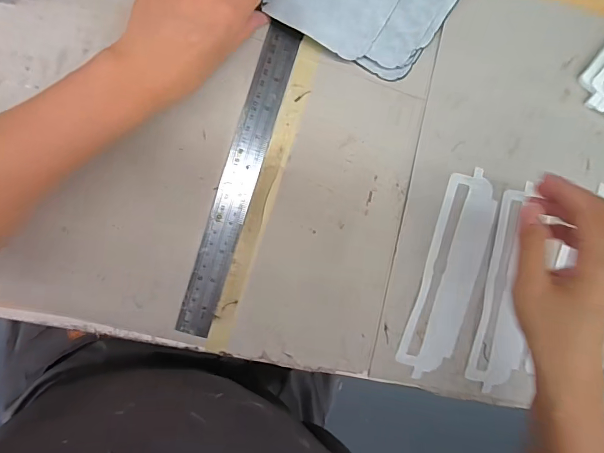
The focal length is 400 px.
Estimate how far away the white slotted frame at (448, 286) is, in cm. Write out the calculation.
Edge pixels: (480, 168), (416, 378)
Real span ≈ 19.9 cm
Span in the image = √((480 − 416)² + (378 − 168)²) = 220 px
Depth = focal length × real span / span in the image = 400 × 19.9 / 220 = 36.2 cm
